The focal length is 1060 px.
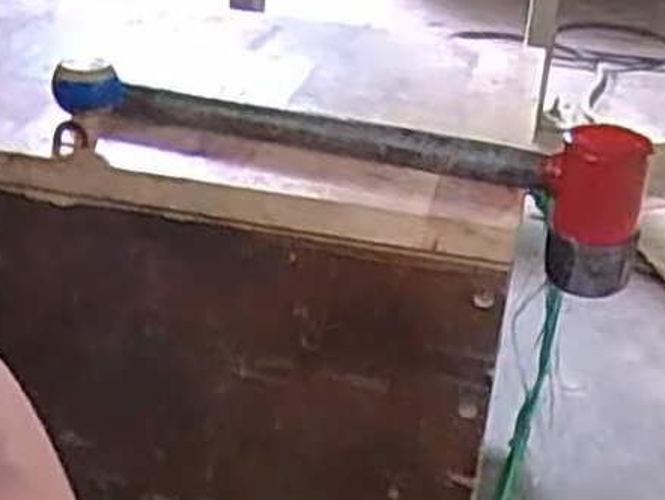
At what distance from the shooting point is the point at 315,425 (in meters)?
0.60

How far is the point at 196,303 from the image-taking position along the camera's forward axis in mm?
589

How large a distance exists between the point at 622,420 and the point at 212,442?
46.7 cm

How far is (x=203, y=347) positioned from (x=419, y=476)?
142 mm

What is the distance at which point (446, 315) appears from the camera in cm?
56.2

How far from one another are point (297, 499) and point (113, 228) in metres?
0.19

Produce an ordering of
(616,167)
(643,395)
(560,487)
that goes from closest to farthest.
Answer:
1. (616,167)
2. (560,487)
3. (643,395)

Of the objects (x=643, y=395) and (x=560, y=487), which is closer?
(x=560, y=487)

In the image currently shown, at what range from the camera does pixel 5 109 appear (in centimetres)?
63.3

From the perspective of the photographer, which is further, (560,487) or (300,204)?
(560,487)

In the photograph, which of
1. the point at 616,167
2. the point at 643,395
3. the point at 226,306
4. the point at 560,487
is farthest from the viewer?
the point at 643,395

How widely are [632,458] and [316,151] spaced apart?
0.47 m

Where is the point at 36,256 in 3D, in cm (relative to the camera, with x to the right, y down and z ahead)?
(-17.2, 0.4, 61.0)

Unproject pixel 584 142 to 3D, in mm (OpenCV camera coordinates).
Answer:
(130, -55, 551)

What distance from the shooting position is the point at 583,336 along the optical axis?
1044 millimetres

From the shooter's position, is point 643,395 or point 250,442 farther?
point 643,395

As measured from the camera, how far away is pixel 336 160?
0.60m

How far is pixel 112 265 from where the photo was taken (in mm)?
596

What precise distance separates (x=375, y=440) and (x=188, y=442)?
112 millimetres

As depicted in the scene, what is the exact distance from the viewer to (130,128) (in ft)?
1.97

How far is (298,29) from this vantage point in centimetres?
86.4

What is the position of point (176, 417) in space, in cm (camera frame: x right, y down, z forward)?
(-9.2, 9.9, 62.2)

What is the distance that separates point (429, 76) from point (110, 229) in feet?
1.00
